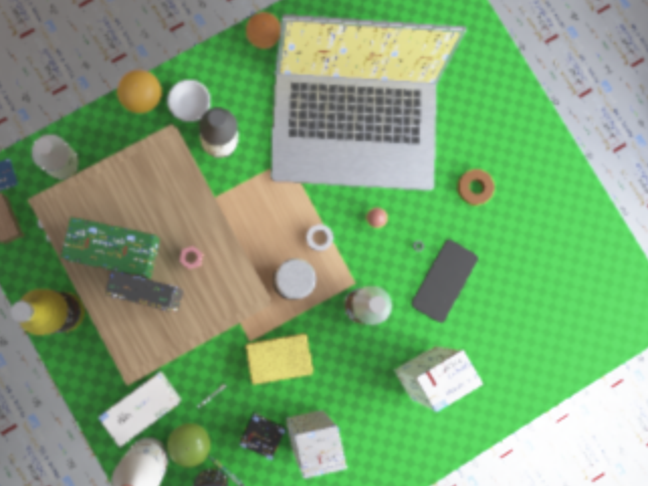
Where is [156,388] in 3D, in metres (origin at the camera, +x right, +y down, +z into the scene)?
(-0.305, 0.264, 1.368)

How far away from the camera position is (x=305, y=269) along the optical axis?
4.528 feet

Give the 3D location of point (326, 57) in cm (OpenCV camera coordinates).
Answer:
(0.3, -35.3, 144.3)

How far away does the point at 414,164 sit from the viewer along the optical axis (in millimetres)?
1524

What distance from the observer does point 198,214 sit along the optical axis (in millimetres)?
1225

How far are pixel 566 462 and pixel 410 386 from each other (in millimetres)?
1149

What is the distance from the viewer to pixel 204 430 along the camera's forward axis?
140.9 cm

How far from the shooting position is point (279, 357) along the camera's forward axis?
1.432m

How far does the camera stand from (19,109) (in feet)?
7.340

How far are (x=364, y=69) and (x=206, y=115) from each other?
0.336 meters

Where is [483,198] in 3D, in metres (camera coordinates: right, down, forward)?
(0.314, -0.088, 1.527)

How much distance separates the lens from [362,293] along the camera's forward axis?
4.502ft

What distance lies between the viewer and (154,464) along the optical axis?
49.25 inches

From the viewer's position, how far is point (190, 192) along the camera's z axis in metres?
1.226
